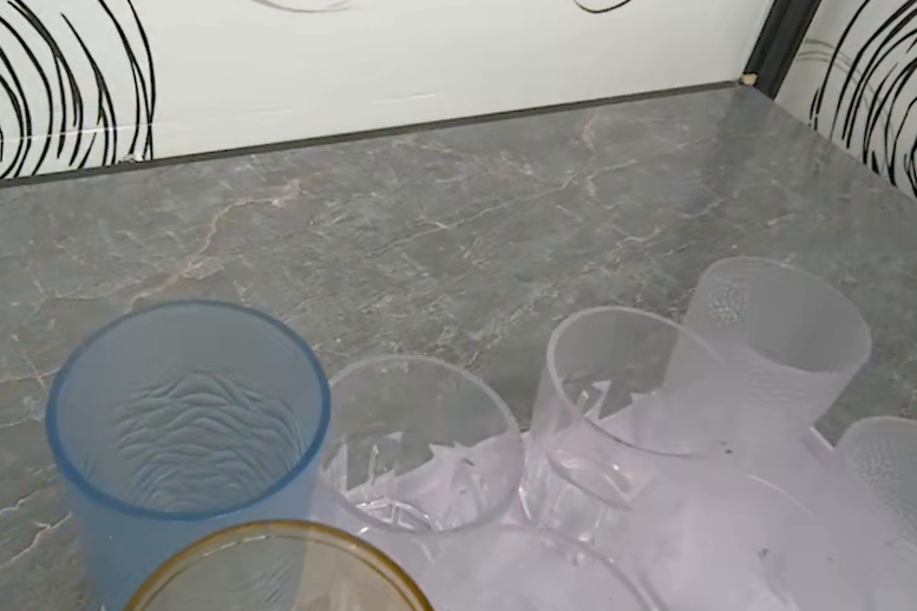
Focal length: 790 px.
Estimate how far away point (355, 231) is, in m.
0.546
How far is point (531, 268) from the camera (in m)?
0.539
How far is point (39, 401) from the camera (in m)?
0.415
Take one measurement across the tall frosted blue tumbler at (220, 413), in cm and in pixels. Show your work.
Physical span ~ 8.4 cm
Edges: (69, 494), (318, 361)
Span in pixels = sqrt((318 - 69)**2 + (494 - 361)**2) = 282 px
